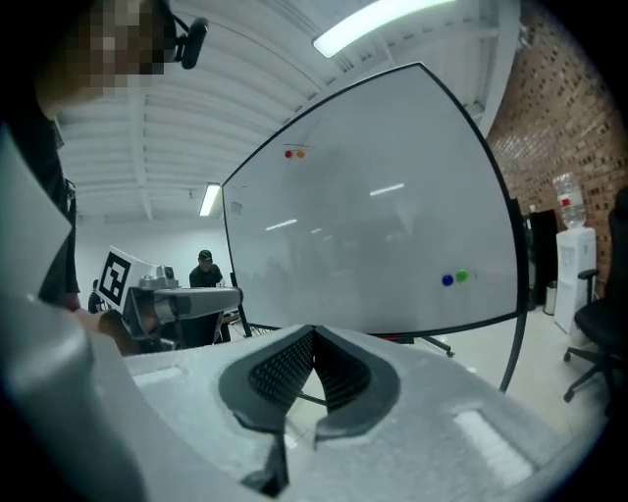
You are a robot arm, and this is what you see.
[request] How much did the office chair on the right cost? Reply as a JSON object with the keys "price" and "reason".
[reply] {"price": null, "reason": "The photo can't show what the chair cost."}
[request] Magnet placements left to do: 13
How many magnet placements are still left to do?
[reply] There are 13 magnet placements left to do.
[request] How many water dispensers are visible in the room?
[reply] There is one water dispenser.
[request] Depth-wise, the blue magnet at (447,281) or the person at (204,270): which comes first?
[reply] the blue magnet
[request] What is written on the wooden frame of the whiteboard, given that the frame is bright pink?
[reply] The whiteboard's frame is black, not bright pink, and it doesn't look wooden or have any readable writing.
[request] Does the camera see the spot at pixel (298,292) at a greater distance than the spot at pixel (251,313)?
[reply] no
